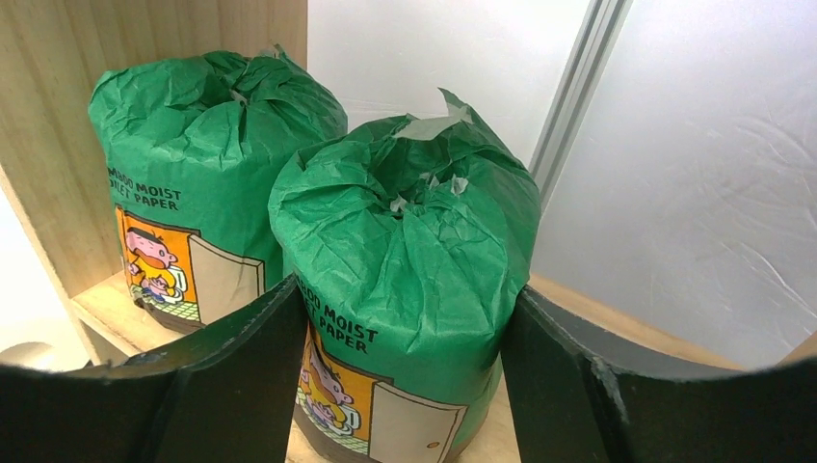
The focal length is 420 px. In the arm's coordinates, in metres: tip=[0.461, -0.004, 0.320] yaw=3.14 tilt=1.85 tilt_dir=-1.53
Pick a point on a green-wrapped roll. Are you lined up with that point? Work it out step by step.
Green-wrapped roll: at (405, 231)
Where the gripper would land if lowered straight down: (403, 280)
Error right in the picture: about -0.003 m
Error up in the picture: about -0.010 m, ignoring height (the point only appears above the landing spot because of the viewpoint)
Picture right, in the arm's axes = (cos(yaw), sin(yaw)) = (cos(3.14), sin(3.14)) = (-1.000, 0.002)
Picture up, in the arm's axes = (-sin(yaw), cos(yaw)) = (-0.002, -1.000)
Move = error right * picture right + error up * picture up = -0.003 * (-1.000, 0.002) + (-0.010) * (-0.002, -1.000) = (0.003, 0.010) m
Goal = tip + move = (0.461, -0.004) + (0.003, 0.010) = (0.464, 0.006) m
Length of the move = sqrt(0.003^2 + 0.010^2) = 0.010 m
Lined up (within 0.02 m)? 0.010 < 0.02, so yes
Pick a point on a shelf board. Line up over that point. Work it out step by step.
Shelf board: at (106, 313)
Where the gripper would land if lowered straight down: (403, 280)
Error right in the picture: about -0.151 m
Error up in the picture: about 0.047 m, ignoring height (the point only appears below the landing spot because of the viewpoint)
Picture right, in the arm's axes = (cos(yaw), sin(yaw)) = (cos(3.14), sin(3.14)) = (-1.000, 0.002)
Picture up, in the arm's axes = (-sin(yaw), cos(yaw)) = (-0.002, -1.000)
Move = error right * picture right + error up * picture up = -0.151 * (-1.000, 0.002) + 0.047 * (-0.002, -1.000) = (0.151, -0.047) m
Goal = tip + move = (0.461, -0.004) + (0.151, -0.047) = (0.612, -0.051) m
Length of the move = sqrt(0.151^2 + (-0.047)^2) = 0.158 m
Lined up before moving (within 0.02 m)? 0.158 >= 0.02, so no
